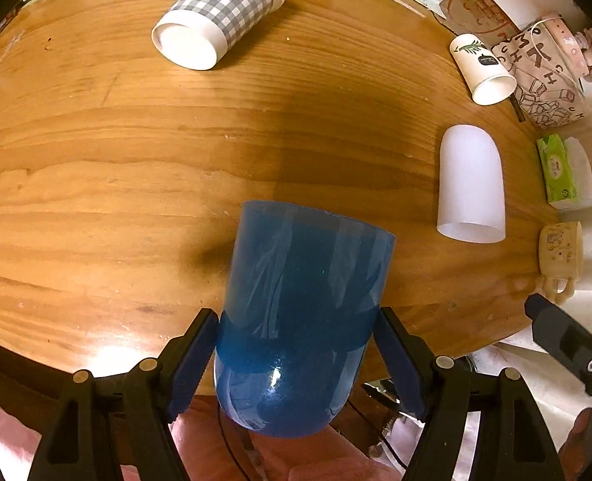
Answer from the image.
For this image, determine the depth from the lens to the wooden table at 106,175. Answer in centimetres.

12.5

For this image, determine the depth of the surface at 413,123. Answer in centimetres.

19.5

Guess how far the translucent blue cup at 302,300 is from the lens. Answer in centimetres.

8.4

